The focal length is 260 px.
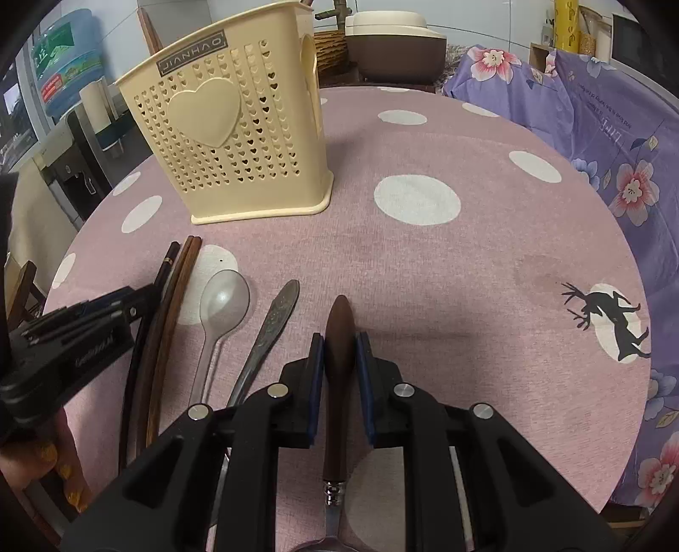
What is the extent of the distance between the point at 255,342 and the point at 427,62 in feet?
2.044

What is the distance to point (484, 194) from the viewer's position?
198 millimetres

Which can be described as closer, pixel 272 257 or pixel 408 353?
pixel 408 353

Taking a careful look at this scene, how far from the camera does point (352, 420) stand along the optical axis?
0.110 meters

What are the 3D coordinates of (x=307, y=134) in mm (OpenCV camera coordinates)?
(-21, -91, 152)

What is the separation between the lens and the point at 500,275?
0.484ft

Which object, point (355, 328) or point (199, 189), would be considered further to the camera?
point (199, 189)

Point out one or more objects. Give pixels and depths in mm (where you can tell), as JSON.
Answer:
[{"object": "black chopstick", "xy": [163, 266], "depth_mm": 183}, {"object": "brown wooden-handled utensil", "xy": [340, 336], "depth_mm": 125}, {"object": "purple floral cloth", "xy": [593, 127]}, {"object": "cream utensil holder", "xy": [237, 144], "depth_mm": 155}, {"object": "rice cooker", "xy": [394, 43]}, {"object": "clear plastic spoon", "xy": [222, 301]}]

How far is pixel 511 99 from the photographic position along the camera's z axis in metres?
0.388

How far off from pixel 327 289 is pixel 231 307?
0.196ft

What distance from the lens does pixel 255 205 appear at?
7.89 inches

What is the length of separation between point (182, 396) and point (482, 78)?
719 millimetres

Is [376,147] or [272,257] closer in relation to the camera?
[272,257]

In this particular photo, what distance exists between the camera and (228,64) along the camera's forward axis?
0.340 ft

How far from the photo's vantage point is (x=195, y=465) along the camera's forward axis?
0.141 feet

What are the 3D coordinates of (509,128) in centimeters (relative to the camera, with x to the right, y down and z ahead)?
(26.7, -22.9, 29.6)

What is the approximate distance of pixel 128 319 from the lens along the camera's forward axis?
0.423 ft

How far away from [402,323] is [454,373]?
4.0cm
